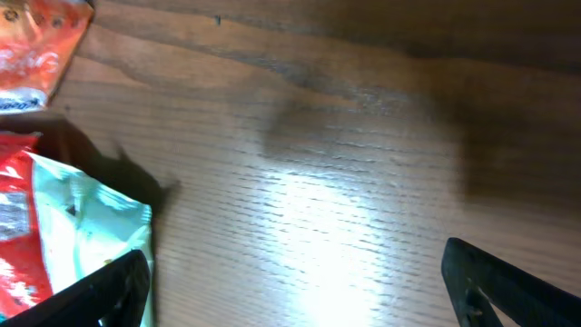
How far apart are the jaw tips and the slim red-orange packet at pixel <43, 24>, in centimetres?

14.8 centimetres.

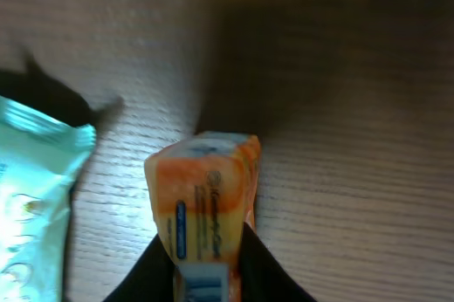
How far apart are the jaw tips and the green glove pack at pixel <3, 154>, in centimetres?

7.4 centimetres.

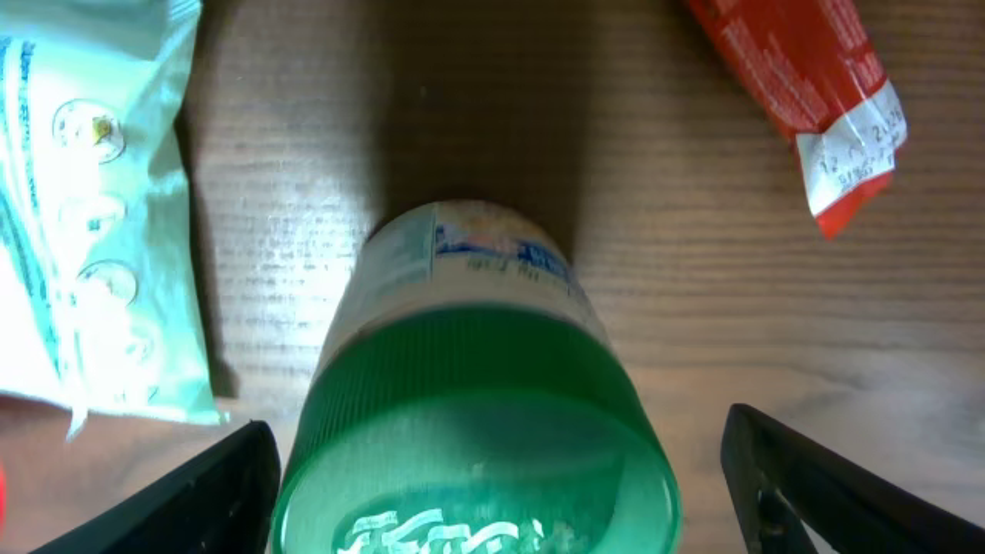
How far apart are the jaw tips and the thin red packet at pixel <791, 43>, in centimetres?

11.6 centimetres.

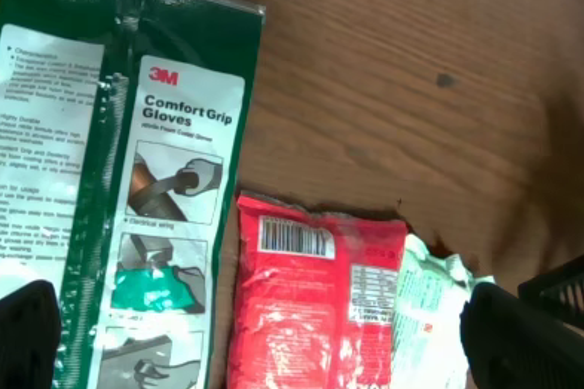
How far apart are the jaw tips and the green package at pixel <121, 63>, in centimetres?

18.9 centimetres.

